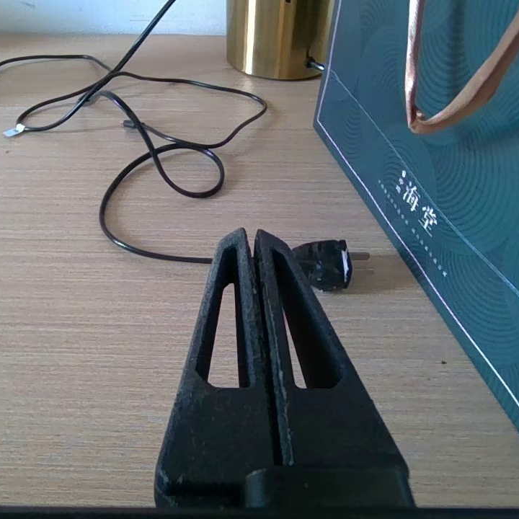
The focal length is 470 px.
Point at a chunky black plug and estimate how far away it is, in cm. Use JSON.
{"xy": [326, 264], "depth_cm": 28.1}
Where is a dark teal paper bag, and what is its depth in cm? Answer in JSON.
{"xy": [512, 217], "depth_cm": 20.7}
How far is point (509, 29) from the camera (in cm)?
15.3
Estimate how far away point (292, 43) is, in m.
0.443
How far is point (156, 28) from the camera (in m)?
0.548
